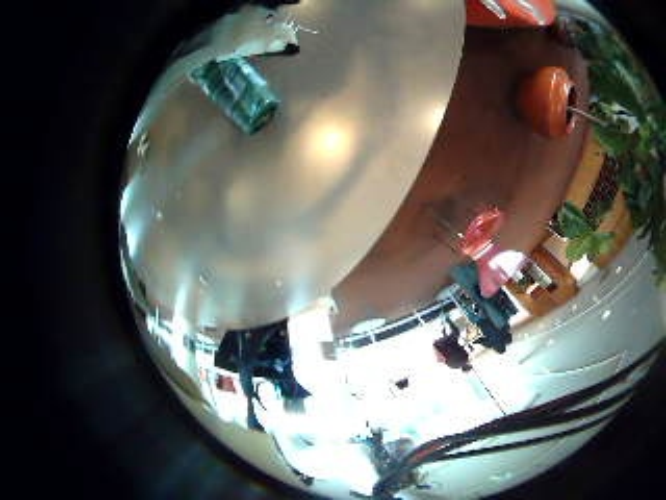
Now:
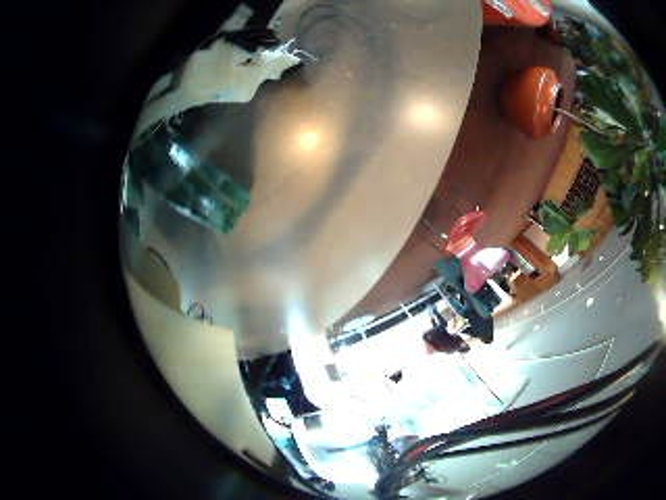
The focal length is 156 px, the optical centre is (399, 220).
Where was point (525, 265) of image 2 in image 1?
[543, 278]
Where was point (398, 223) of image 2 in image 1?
[402, 154]
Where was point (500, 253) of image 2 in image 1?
[518, 257]
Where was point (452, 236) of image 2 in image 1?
[469, 237]
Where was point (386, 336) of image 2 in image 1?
[395, 341]
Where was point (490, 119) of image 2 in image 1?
[506, 120]
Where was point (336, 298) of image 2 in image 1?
[337, 242]
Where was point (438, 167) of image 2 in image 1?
[437, 103]
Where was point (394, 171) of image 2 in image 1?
[396, 97]
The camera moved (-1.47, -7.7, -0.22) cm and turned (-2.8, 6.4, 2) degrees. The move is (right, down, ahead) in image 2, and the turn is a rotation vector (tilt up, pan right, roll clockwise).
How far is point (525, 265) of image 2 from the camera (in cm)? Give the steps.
Match in image 1: (543, 278)
Lens distortion: too large to triangulate
Depth ≈ 576.2 cm
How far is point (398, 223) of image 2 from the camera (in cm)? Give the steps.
Match in image 1: (402, 154)
Lens distortion: small
With the camera's turn undone = (402, 154) rotated by (2.8, -6.4, -2) degrees = (382, 145)
Disparity in y = 145 − 223 = -78 px
Pixels from centre = 145 − 220 = -75 px
Depth = (focal length × move down − pixels from centre × move ahead) / disparity = (156 × (-7.7) − (-75) × (-0.22)) / (-78) = (-1201.2 − 16.5) / (-78) = -1217.7 / (-78) = 15.6 cm
